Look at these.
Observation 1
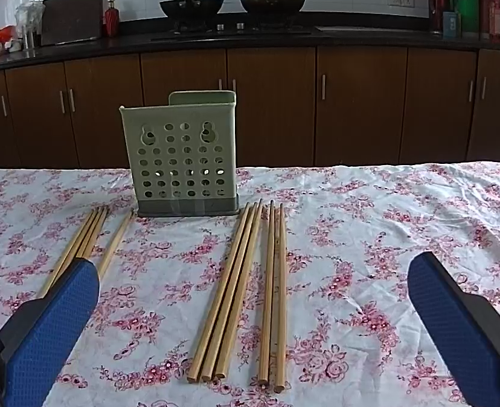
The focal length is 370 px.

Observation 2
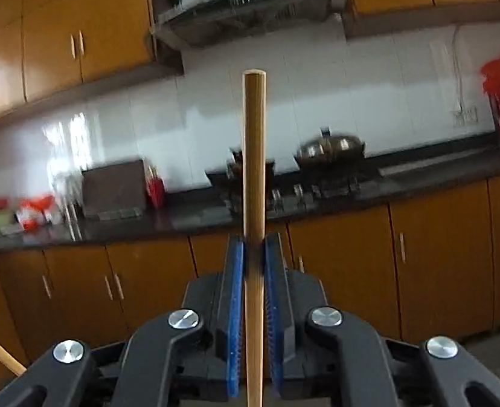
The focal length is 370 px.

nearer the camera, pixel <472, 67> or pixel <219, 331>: Pixel <219, 331>.
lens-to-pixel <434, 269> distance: 1.2 metres.
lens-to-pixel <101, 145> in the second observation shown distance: 2.0 metres.
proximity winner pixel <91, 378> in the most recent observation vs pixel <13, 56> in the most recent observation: Pixel <91, 378> in the most recent observation.
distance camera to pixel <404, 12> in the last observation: 1.3 metres.
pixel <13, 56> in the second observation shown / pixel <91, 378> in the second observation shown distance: 2.1 metres.
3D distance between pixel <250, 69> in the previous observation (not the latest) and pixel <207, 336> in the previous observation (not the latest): 1.3 metres.
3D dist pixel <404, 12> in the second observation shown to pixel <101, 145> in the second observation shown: 1.7 metres.
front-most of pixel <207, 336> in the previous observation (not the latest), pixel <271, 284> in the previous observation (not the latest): Pixel <207, 336> in the previous observation (not the latest).
